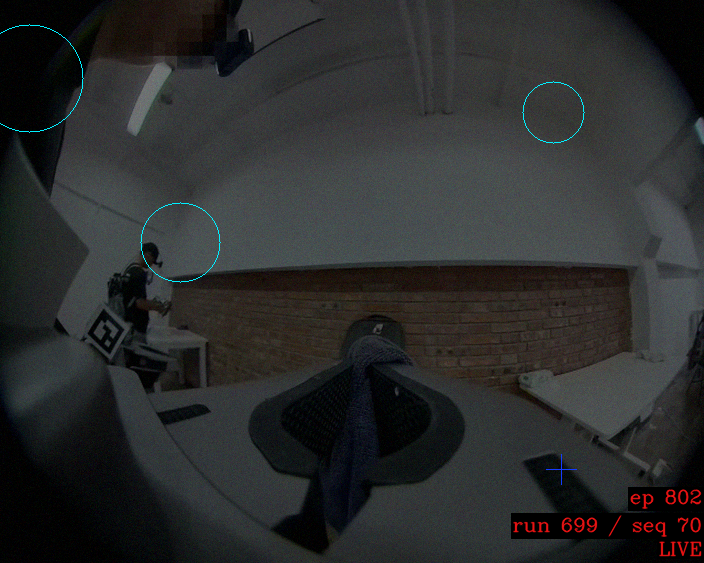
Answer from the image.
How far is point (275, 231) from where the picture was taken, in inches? The distance from the camera to point (275, 231) is 42.8in.
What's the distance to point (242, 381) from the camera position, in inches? The range from the camera to point (242, 381) is 42.6in.
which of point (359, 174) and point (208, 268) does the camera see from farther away Of point (359, 174) and point (208, 268), the camera is farther from point (208, 268).
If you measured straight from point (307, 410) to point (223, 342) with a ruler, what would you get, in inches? The Euclidean distance from point (307, 410) to point (223, 342) measures 69.3in.
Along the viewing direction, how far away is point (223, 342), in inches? Point (223, 342) lies at roughly 48.2in from the camera.
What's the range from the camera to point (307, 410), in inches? The camera is separated from point (307, 410) by 2.4in.
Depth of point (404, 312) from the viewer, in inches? From the viewpoint of this photo, point (404, 312) is 34.8in away.
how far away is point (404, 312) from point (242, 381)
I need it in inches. The estimated distance from point (404, 312) to point (242, 381) is 54.6in.
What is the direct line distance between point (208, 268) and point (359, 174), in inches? A string stretched from point (208, 268) to point (359, 174) would measure 63.5in.
